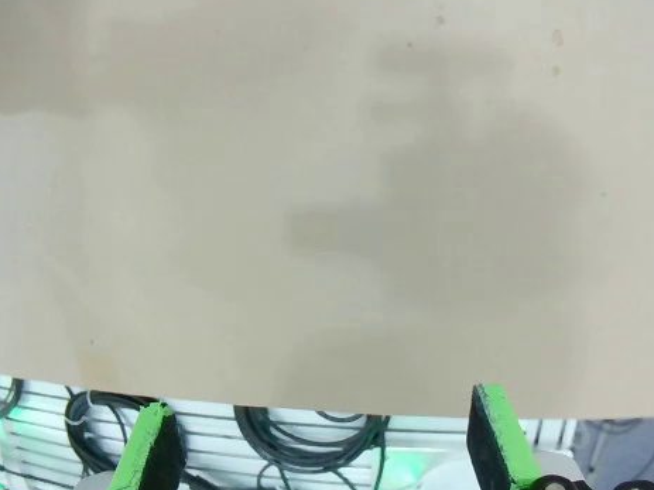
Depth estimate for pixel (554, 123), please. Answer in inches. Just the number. 12.2
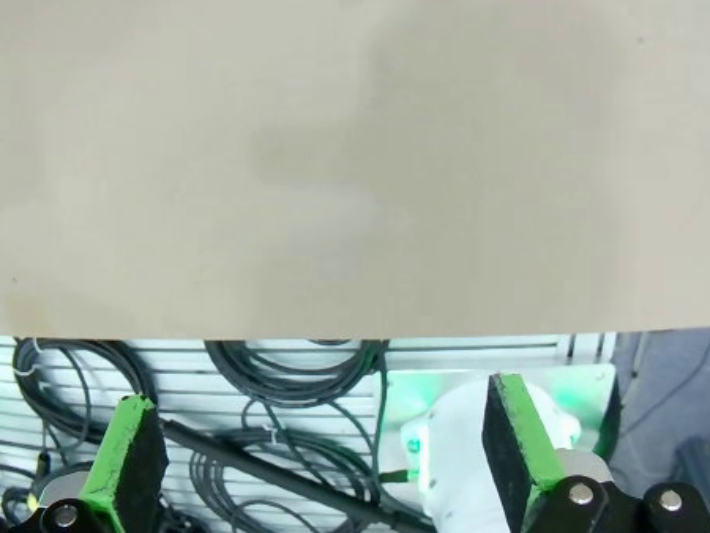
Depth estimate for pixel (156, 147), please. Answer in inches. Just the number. 12.1
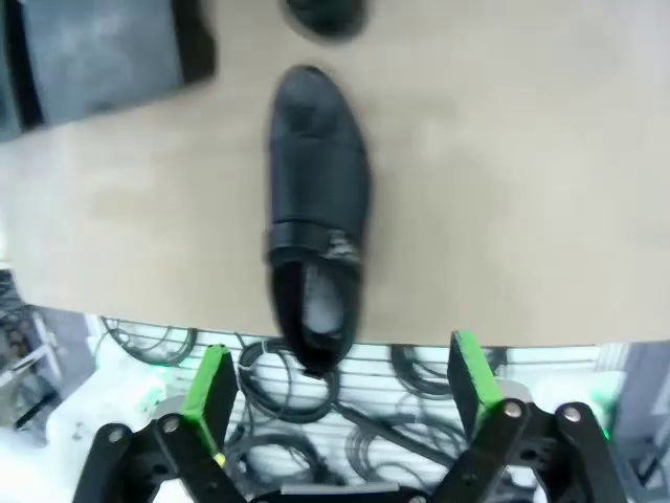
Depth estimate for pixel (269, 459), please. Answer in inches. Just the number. 27.3
